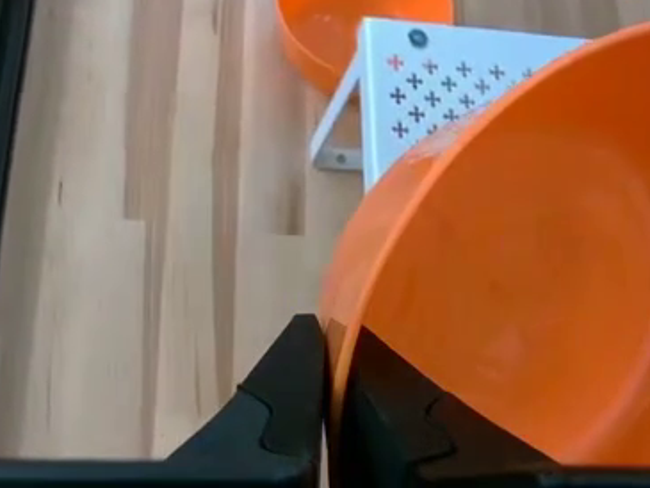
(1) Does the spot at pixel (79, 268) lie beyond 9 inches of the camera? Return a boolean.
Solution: True
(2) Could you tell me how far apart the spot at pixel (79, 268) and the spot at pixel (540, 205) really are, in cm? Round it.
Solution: Around 28 centimeters.
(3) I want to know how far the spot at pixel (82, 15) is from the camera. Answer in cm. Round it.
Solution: Around 38 centimeters.
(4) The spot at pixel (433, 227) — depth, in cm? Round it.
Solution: It's roughly 13 centimeters from the lens.
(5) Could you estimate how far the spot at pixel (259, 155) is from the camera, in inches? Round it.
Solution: Close to 15 inches.
